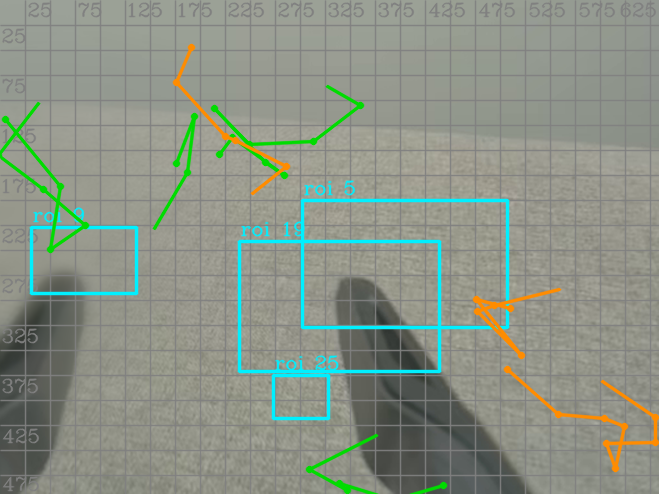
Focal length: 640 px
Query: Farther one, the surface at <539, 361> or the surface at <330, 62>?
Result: surface at <330, 62>
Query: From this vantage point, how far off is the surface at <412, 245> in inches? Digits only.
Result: 9.0
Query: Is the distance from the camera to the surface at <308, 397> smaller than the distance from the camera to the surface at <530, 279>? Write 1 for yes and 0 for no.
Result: 1
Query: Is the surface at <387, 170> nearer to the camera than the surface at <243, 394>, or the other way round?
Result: surface at <243, 394>
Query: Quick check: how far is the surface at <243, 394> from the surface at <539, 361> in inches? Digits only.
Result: 3.1
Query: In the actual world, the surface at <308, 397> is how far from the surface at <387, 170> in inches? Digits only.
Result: 5.4
